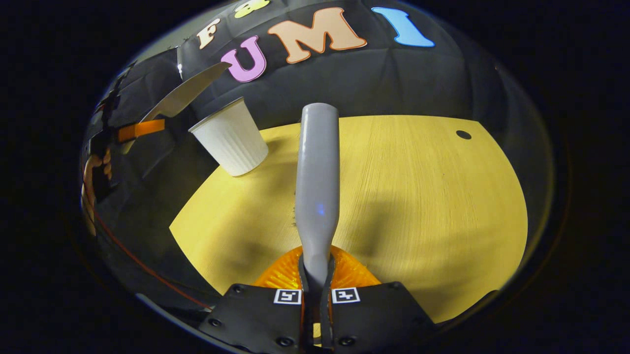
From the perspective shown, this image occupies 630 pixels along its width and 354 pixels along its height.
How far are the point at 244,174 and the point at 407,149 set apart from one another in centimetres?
33.2

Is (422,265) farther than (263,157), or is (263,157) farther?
(263,157)

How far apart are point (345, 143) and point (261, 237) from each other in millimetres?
228

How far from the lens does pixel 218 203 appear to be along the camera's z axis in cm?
29.8

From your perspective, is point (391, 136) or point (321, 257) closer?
point (321, 257)

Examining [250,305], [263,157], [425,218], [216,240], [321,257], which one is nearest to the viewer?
[250,305]

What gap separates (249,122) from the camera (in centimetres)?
28.8

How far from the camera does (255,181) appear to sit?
0.306 m

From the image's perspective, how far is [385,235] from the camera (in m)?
0.157

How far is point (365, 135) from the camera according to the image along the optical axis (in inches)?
11.15

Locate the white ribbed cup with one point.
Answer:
[231,137]

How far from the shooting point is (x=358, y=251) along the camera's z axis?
0.508ft

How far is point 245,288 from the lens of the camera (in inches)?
2.56

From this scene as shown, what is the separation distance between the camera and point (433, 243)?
12.8 centimetres

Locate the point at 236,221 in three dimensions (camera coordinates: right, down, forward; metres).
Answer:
(-0.123, 0.054, 0.247)

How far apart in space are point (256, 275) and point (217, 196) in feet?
0.747

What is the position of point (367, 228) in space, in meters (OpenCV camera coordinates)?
(0.064, 0.046, 0.170)

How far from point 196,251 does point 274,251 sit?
178mm
